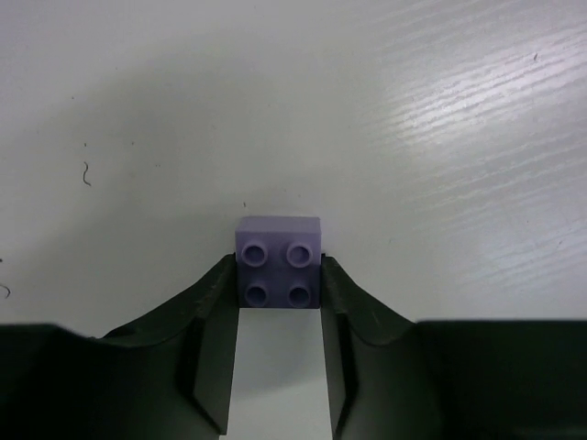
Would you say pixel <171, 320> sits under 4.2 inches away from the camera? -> Yes
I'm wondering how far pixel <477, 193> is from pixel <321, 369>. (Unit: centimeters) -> 10.2 centimeters
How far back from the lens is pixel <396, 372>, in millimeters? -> 48 millimeters
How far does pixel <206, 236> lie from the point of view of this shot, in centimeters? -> 14.9 centimeters
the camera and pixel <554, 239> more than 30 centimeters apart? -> No
